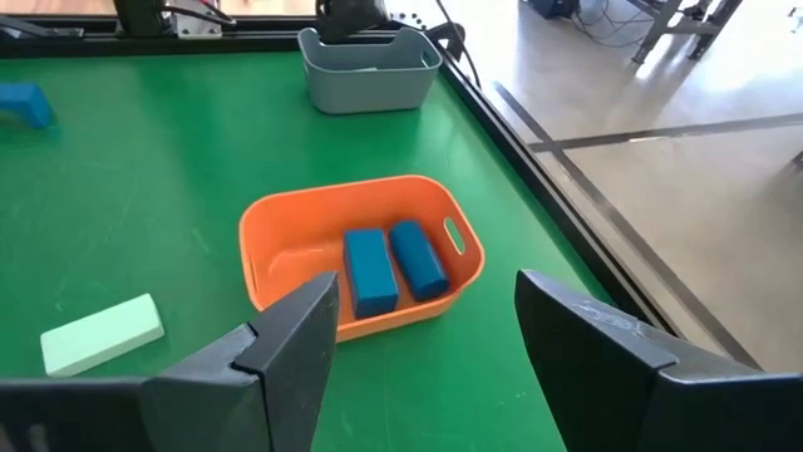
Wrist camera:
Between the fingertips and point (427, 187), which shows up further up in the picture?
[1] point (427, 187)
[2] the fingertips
[1]
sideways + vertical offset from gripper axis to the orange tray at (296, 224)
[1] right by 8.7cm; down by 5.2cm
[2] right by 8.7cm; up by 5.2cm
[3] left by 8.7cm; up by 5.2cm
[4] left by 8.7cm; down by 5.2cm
[4]
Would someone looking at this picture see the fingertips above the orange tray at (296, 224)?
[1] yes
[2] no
[2]
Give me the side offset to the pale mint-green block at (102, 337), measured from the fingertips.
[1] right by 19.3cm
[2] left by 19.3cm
[2]
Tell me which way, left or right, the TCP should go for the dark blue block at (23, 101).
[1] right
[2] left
[2]
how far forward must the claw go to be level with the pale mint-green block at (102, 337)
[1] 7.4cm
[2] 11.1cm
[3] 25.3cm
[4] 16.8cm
[2]
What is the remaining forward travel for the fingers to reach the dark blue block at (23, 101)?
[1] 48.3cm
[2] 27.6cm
[2]
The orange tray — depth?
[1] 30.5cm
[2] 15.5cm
[1]
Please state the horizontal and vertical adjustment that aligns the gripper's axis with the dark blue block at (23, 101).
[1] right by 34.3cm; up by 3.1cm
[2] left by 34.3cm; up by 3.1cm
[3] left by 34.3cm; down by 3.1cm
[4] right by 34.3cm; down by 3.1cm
[2]
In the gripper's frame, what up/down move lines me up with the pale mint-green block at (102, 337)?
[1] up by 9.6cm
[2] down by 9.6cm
[2]
